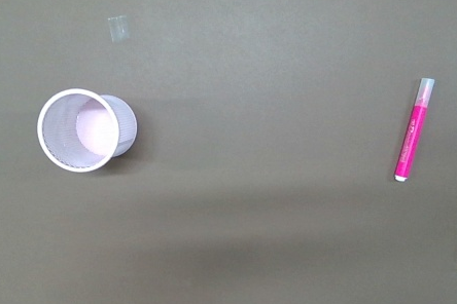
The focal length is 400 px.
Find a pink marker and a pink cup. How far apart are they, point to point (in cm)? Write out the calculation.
Pink marker: at (414, 129), depth: about 49.5 cm
Pink cup: at (86, 129), depth: about 49.6 cm
Difference across the image: about 40.8 cm
Depth difference = 49.6 - 49.5 = 0.1 cm
Total distance = sqrt(difference across the image^2 + depth difference^2) = sqrt(40.8^2 + 0.1^2) = 40.8 cm
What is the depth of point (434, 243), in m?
0.531
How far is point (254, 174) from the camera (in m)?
0.528
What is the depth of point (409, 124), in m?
0.502
